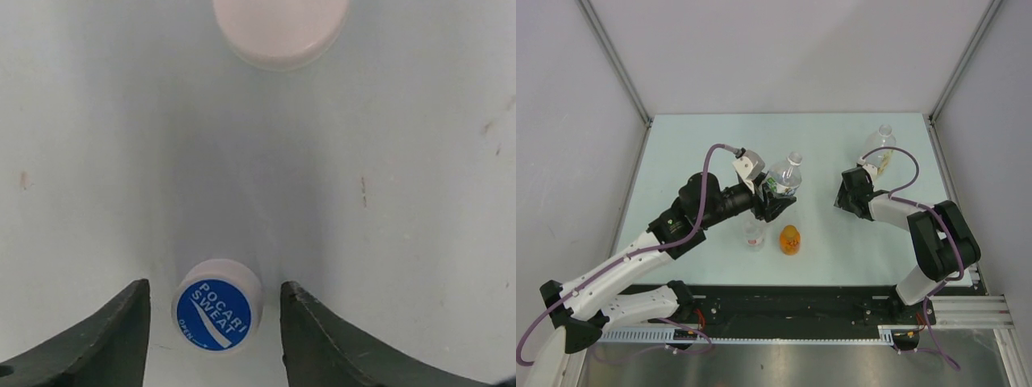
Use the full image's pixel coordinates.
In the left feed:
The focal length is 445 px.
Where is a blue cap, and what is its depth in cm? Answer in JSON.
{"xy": [219, 309], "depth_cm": 14.3}
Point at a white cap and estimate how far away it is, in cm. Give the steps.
Position in the image: (281, 14)
Edge pixels: (216, 18), (344, 18)
Apparent size = 344 - 216 = 128 px
Physical size ≈ 3.8 cm
Distance = focal length * physical size / apparent size = 445 * 3.8 / 128 = 13.2 cm
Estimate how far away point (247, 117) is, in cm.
14.5
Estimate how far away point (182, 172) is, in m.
0.15
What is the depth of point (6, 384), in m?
0.07
